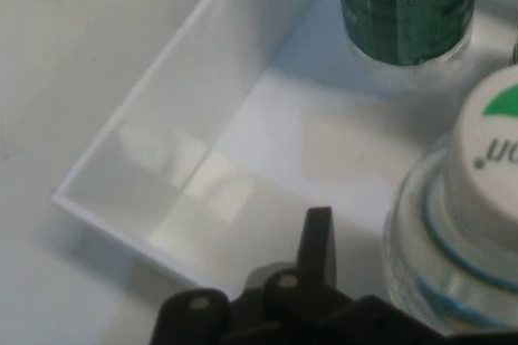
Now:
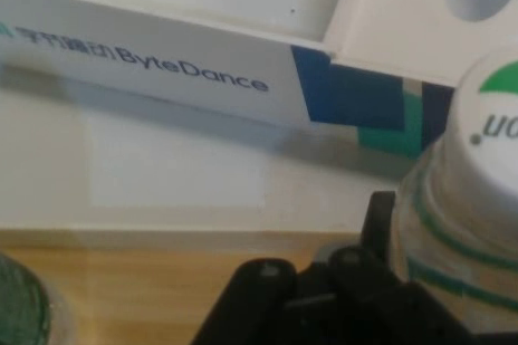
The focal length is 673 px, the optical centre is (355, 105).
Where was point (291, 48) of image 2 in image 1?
out of view
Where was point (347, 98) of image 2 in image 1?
out of view
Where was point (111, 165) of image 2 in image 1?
out of view
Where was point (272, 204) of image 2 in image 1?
out of view
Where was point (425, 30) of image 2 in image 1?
out of view
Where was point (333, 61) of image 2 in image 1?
out of view
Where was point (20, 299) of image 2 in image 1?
out of view
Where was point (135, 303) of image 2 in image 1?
out of view
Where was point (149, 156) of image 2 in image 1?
out of view
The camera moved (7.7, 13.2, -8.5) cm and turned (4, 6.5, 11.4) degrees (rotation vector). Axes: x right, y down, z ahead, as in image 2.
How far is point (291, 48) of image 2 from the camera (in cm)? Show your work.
In image 1: out of view, so can't triangulate
Depth ≈ 27.5 cm
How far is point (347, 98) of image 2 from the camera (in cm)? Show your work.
In image 1: out of view, so can't triangulate
Depth ≈ 29.9 cm
